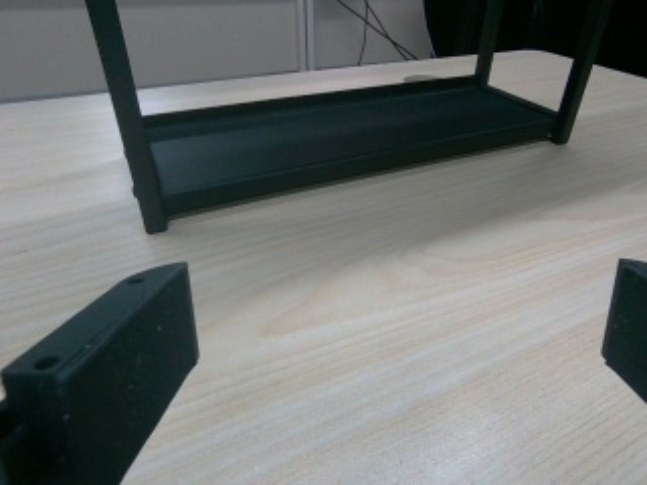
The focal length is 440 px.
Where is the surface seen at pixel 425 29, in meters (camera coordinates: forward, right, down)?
(1.525, 0.363, -0.756)

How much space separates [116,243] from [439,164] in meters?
0.17

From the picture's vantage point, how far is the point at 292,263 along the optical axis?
0.586 feet

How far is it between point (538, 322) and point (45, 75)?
4.286 feet

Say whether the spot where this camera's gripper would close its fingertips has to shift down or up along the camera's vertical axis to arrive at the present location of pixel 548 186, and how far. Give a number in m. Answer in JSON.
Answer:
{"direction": "up", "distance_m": 0.038}

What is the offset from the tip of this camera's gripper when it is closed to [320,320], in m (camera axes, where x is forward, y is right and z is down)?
(0.041, -0.021, 0.019)

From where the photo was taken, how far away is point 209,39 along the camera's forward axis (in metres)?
1.22

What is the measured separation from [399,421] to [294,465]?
0.03 meters

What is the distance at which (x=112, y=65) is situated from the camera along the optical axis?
15.7 cm

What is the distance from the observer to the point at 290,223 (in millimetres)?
202

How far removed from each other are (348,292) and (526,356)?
0.214 feet

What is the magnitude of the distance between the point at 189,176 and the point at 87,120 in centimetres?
13.3

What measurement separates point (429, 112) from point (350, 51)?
4.168ft

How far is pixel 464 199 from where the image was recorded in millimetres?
218

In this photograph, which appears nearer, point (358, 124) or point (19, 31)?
point (358, 124)

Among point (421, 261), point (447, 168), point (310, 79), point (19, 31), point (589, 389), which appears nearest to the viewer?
point (589, 389)

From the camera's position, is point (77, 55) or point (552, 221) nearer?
point (552, 221)

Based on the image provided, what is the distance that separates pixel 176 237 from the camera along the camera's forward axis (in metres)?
0.20

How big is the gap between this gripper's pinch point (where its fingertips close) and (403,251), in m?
0.07

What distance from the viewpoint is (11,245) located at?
0.19 meters

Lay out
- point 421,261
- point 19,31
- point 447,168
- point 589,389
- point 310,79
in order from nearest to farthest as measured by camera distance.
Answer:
1. point 589,389
2. point 421,261
3. point 447,168
4. point 310,79
5. point 19,31

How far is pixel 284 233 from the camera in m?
0.20

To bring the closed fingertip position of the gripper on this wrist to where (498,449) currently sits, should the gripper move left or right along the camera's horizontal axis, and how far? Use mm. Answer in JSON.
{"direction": "right", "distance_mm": 26}

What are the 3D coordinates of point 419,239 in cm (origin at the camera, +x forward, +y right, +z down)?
(19.0, 4.2, -0.1)

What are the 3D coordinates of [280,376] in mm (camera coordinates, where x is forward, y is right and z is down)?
(135, -13, 41)

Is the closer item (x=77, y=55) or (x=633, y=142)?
(x=633, y=142)

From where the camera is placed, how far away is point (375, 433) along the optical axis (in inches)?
4.63
